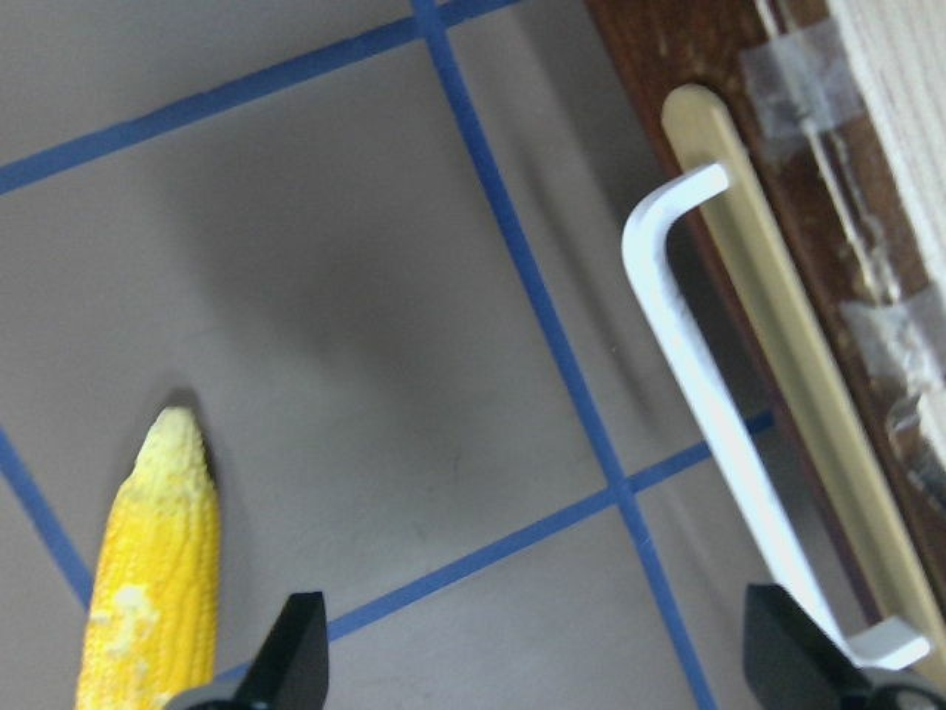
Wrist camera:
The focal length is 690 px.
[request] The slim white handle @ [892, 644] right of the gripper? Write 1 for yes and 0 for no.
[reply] 1
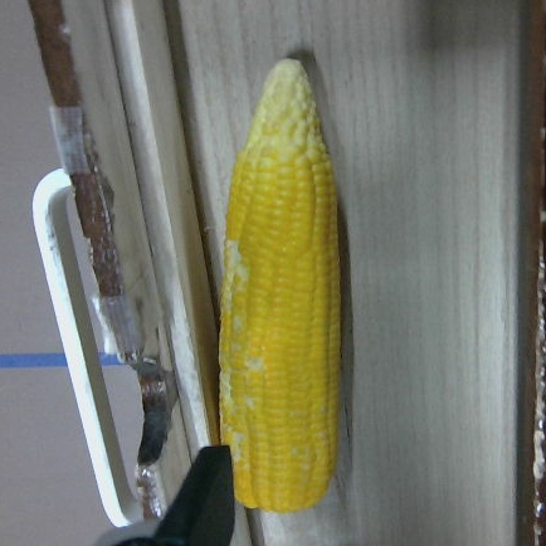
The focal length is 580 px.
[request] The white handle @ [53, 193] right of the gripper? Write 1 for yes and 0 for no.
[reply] 0
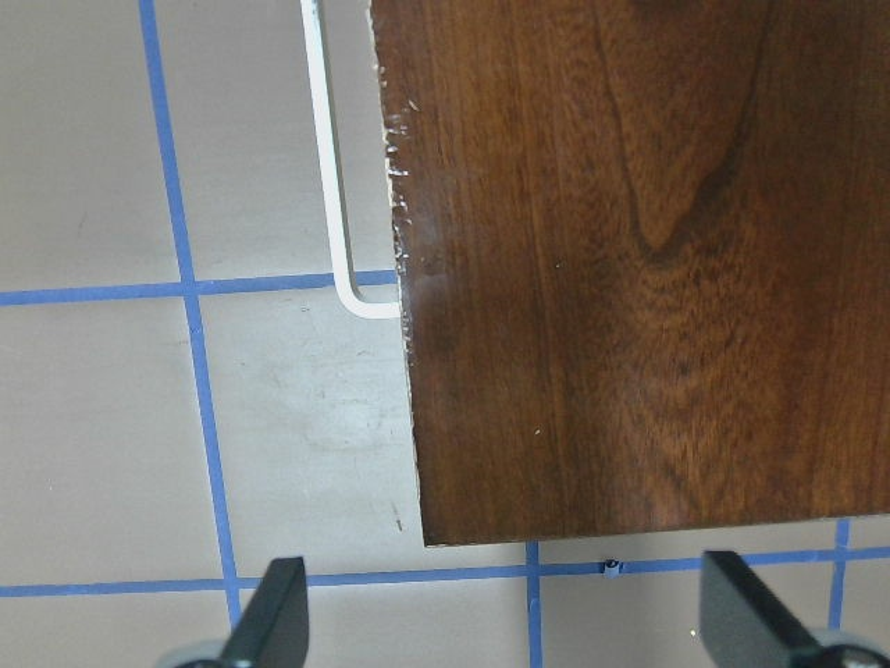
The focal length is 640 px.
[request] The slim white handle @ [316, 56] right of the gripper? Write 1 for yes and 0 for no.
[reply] 0
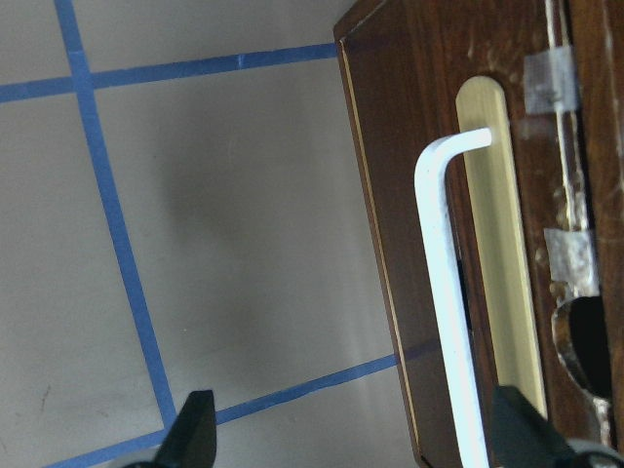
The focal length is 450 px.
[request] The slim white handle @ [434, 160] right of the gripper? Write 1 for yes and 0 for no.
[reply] 1
